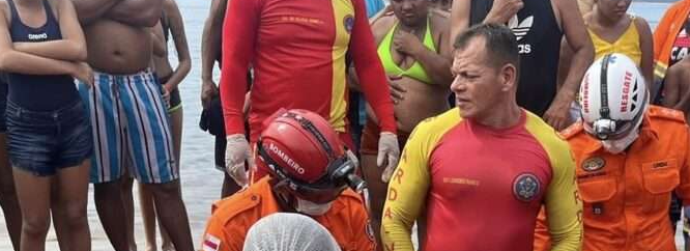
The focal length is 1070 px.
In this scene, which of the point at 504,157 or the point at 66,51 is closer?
the point at 504,157

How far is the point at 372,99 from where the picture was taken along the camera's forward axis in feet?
16.5

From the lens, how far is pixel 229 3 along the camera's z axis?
15.9ft

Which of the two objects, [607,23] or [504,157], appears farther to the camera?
[607,23]

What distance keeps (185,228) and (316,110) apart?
160cm

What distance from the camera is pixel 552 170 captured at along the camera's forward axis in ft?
12.7

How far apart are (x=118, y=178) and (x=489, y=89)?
9.58ft

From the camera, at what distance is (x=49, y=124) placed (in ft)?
17.4

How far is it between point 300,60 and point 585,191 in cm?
145

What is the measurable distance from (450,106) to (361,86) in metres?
0.89

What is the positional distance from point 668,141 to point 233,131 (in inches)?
74.1

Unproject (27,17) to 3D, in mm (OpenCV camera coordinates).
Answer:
(-1544, -527, 5379)

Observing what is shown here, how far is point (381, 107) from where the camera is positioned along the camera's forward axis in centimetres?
499

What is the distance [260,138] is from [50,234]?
19.6 feet

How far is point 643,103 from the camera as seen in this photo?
13.5ft

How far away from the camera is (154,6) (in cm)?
593

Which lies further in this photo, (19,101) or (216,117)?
(216,117)

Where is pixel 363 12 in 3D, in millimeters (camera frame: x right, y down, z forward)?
(88, -534, 5094)

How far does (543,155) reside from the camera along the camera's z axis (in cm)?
386

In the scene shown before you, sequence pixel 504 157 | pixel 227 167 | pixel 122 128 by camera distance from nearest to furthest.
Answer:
pixel 504 157, pixel 227 167, pixel 122 128

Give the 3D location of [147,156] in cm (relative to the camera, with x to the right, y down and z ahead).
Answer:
(-108, 17, 598)

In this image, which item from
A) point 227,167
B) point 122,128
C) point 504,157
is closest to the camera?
point 504,157

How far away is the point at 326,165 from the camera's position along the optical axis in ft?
11.2
